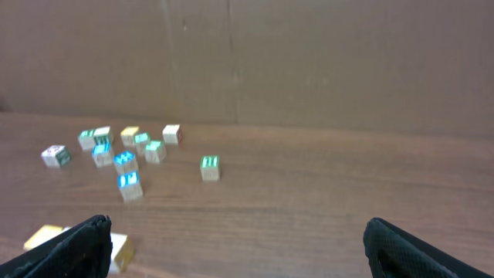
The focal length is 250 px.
| side shift to align with the green-lettered cube at column 210, row 161 (m; use signs: + is left) | +0.060 |
| remaining stroke from fingertips to the green-lettered cube at column 210, row 161 (m) | 0.297 |
